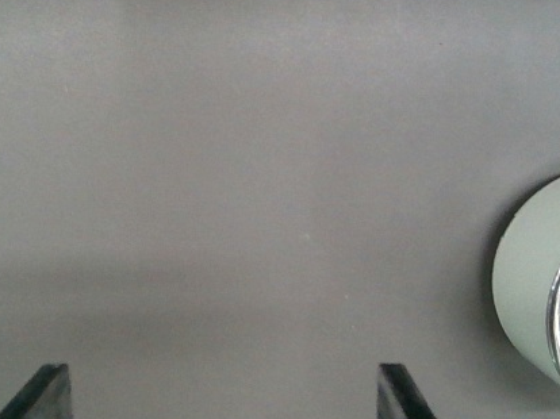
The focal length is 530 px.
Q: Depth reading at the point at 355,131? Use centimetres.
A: 57.5 cm.
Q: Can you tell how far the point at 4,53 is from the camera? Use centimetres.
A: Around 53.7 cm.
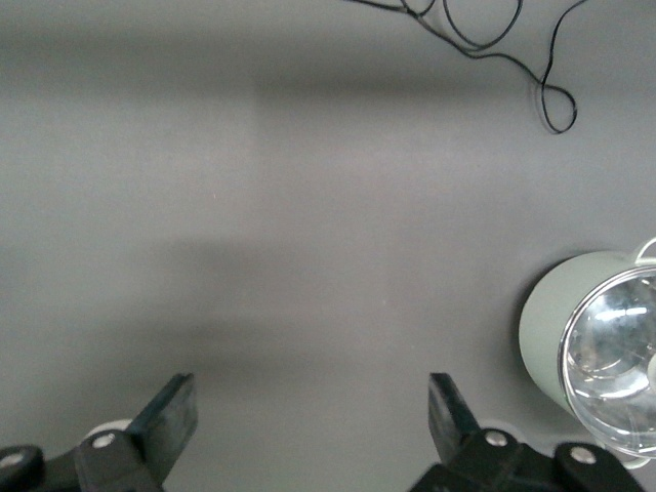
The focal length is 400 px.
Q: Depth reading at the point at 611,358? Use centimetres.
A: 58.1 cm.
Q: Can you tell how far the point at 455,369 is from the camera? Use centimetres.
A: Around 63.2 cm.
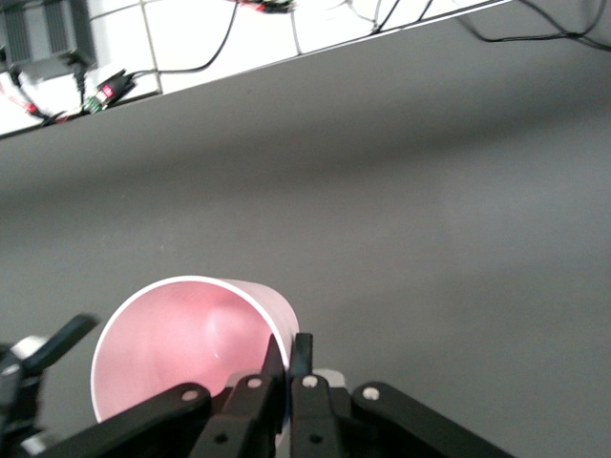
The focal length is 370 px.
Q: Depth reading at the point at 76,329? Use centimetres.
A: 33.0 cm.
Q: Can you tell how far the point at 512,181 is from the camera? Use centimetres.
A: Around 54.1 cm.
